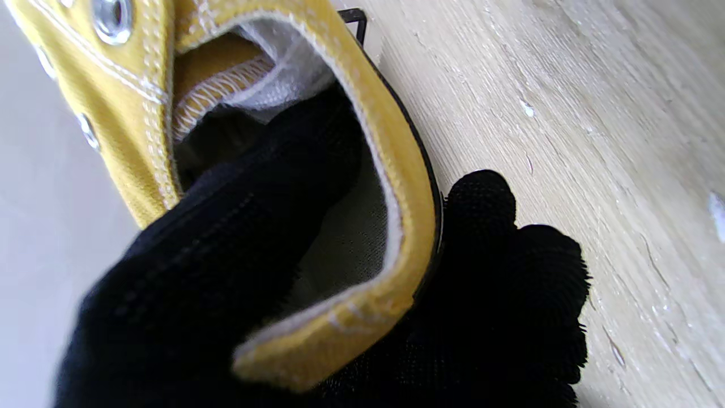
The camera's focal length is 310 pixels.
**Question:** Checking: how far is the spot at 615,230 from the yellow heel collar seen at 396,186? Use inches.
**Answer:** 4.4 in.

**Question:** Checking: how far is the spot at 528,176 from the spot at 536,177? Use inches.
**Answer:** 0.2 in.

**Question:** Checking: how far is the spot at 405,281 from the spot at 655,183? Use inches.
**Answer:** 4.2 in.

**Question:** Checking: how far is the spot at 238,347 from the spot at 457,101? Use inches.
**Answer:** 7.5 in.

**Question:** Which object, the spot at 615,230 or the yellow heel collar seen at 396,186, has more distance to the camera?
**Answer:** The spot at 615,230.

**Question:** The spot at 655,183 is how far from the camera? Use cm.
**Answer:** 11.1 cm.

